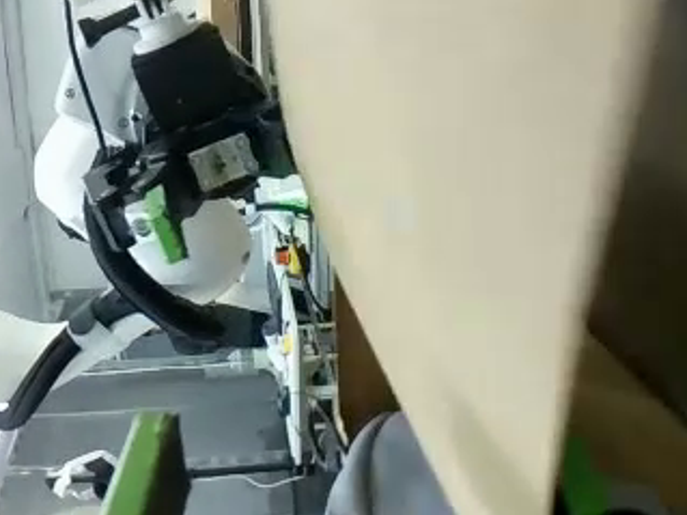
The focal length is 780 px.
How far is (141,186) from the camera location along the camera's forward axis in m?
0.368

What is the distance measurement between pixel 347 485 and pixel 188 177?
17.0 centimetres

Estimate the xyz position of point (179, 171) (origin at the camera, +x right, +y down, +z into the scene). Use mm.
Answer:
(-82, -43, 382)

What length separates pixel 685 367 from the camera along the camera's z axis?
9.01 inches

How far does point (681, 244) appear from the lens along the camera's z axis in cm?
22.9

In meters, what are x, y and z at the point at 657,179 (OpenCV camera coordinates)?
(0.104, -0.024, 0.240)

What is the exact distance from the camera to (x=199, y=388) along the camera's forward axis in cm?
508.8

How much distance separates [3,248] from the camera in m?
4.882

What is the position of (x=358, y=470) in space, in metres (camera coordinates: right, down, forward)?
(0.007, 0.096, 0.338)

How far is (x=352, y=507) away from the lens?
325 mm

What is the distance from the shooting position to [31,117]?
5448mm

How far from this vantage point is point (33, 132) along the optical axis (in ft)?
18.005

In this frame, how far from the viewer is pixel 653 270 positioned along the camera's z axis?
0.807 ft
